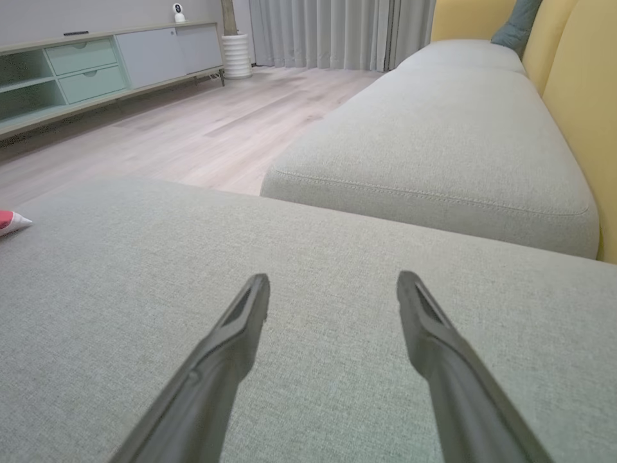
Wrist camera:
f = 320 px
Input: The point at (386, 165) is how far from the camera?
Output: 530mm.
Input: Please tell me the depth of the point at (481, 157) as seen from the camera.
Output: 514mm.
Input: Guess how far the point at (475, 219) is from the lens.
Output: 453mm.
